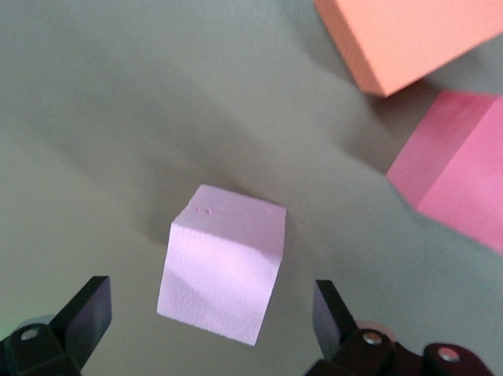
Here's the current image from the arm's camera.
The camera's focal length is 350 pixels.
How much lateral travel brings the tool tip in line with the orange block at (418, 12), in cm? Roughly is fine. Write numbers in words.
Nine centimetres right.
How far apart are the jaw tips and the pink block at (224, 274), in cm? Roughly is fine. Write numbers in words.
Two centimetres.
In the tool frame, where vertically is the orange block at (418, 12) compared with the gripper's line of pointing, in cm? Roughly is fine. Write numbers in words.
Thirteen centimetres up.
